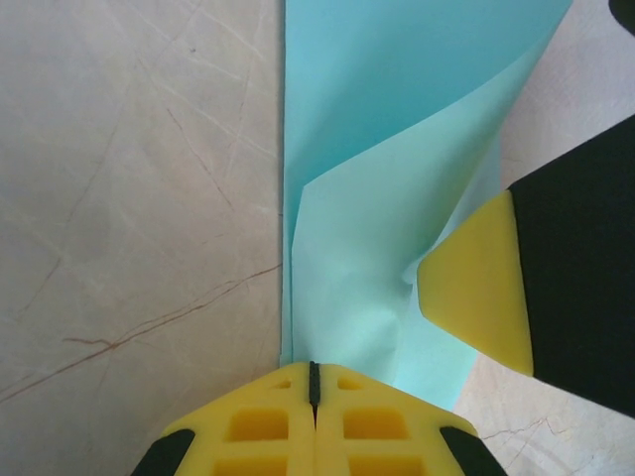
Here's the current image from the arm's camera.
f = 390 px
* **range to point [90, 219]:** 0.067 m.
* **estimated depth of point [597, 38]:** 0.188 m.
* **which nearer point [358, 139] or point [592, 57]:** Point [358, 139].
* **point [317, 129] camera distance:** 0.092 m.
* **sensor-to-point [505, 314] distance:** 0.073 m.
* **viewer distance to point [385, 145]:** 0.104 m.
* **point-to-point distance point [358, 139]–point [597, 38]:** 0.172 m.
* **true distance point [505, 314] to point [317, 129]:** 0.057 m.
